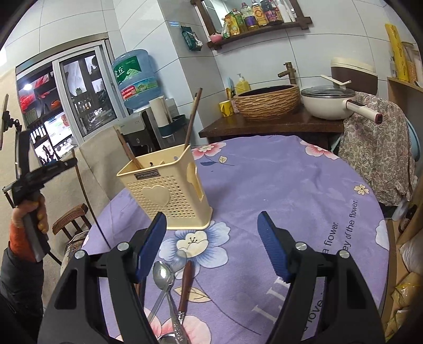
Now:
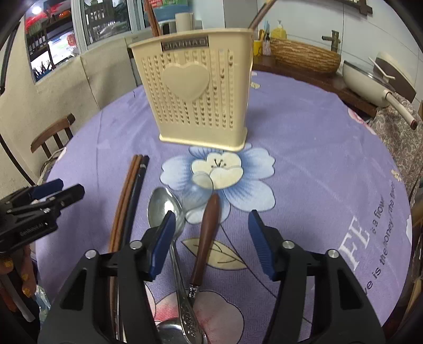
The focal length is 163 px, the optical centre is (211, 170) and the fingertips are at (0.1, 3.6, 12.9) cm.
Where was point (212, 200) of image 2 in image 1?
[187, 264]
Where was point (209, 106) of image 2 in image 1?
[176, 207]
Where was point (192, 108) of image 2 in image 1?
[167, 209]
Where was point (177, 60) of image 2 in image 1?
[147, 184]
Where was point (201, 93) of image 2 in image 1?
[168, 200]
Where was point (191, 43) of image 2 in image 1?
[150, 174]
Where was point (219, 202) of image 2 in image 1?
[192, 265]
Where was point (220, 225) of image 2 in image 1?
[194, 278]
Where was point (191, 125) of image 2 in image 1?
[171, 218]
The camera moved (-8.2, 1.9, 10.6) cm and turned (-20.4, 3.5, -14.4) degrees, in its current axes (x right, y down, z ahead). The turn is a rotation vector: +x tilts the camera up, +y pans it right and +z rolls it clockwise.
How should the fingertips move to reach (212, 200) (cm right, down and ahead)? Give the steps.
Same point in image 1: (187, 264)
Lens distortion: too large to triangulate
Estimated depth ≈ 16.2 cm
Right of the camera = (x - centre x) * depth / focal length = (212 - 211) * 16.2 / 163 = 0.1 cm
Down from the camera = (y - centre y) * depth / focal length = (200 - 170) * 16.2 / 163 = 3.0 cm
Offset = (right, down, depth) - fingertips = (0.1, 3.0, 16.2) - (0.1, 3.6, 12.9) = (0.0, -0.6, 3.3) cm
Between the fingers? no
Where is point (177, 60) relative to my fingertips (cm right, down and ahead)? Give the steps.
Same point in image 1: (147, 184)
Lens distortion: too large to triangulate
Estimated depth ≈ 14.4 cm
Right of the camera ≈ -3.6 cm
Down from the camera ≈ -11.9 cm
Offset = (right, down, depth) - fingertips = (-3.6, -11.9, 14.4) - (0.1, 3.6, 12.9) = (-3.7, -15.5, 1.5) cm
Between the fingers? no
